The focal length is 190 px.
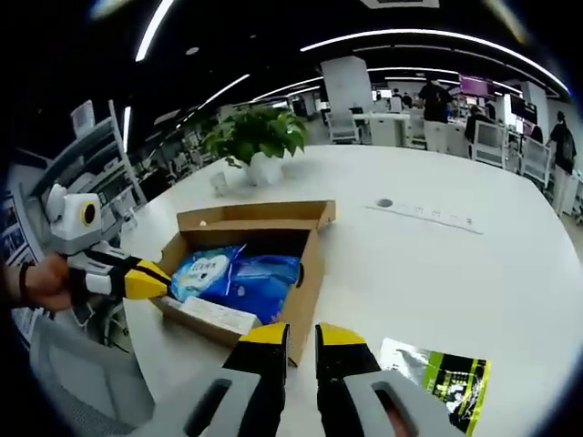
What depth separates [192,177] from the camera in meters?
1.363

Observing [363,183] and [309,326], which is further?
[363,183]

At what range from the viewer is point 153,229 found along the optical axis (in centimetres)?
65.7

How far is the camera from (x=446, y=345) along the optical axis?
153mm

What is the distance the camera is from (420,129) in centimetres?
209.2

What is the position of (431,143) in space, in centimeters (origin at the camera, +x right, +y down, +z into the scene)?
(177.9, -123.6, 196.8)

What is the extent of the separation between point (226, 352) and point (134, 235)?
87.3 centimetres

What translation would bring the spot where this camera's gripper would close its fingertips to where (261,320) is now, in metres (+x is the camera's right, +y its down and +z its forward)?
(-0.060, 0.053, 0.095)

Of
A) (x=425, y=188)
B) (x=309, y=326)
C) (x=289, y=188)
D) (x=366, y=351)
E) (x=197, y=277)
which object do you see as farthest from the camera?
(x=289, y=188)

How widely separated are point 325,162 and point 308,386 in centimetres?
77.7

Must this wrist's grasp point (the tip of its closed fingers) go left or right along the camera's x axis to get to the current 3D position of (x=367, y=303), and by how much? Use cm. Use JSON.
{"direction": "right", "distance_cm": 8.0}

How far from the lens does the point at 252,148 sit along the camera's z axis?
548 mm

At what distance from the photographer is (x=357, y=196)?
0.480 meters

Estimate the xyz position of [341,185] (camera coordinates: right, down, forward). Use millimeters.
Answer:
(121, -145, 551)

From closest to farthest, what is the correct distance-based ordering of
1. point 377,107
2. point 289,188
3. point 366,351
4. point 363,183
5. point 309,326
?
point 366,351
point 309,326
point 363,183
point 289,188
point 377,107

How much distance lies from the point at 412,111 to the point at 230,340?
3150 mm

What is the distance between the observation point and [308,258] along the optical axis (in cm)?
21.8

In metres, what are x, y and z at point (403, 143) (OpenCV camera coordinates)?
(1.697, -1.504, 2.615)

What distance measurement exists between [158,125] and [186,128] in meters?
0.961

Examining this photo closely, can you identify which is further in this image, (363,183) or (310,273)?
(363,183)

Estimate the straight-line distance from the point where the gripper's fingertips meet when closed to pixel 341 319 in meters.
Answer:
0.124

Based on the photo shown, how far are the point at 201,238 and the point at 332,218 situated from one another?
0.820 ft

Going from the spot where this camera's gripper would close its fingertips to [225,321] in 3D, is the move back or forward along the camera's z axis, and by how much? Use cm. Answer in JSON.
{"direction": "forward", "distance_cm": 6.0}

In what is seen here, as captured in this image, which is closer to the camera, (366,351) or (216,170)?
(366,351)

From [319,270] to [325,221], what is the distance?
7.2 cm

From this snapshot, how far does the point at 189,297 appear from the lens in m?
0.225

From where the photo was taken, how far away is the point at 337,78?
3.984m
